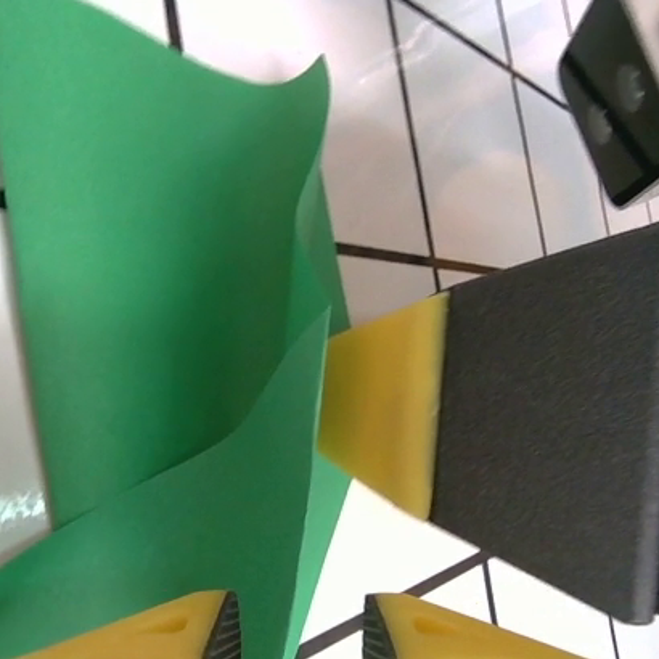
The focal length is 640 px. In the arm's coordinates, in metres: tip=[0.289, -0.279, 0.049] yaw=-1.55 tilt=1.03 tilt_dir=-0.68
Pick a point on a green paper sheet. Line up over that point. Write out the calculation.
Green paper sheet: at (176, 269)
Going straight down, the gripper lands at: (145, 605)
Error right in the image: about 0.001 m
Error up in the image: about 0.069 m
Image right, in the arm's axes = (cos(yaw), sin(yaw)) = (cos(-1.55), sin(-1.55)) = (0.021, -1.000)
Image up, in the arm's axes = (-sin(yaw), cos(yaw)) = (1.000, 0.021)
Move = error right * image right + error up * image up = 0.001 * (0.021, -1.000) + 0.069 * (1.000, 0.021) = (0.069, 0.000) m
New position = tip + move = (0.289, -0.279) + (0.069, 0.000) = (0.358, -0.279) m
Distance to move = sqrt(0.069^2 + 0.000^2) = 0.069 m
Lined up to begin with (within 0.02 m)? 0.069 >= 0.02, so no
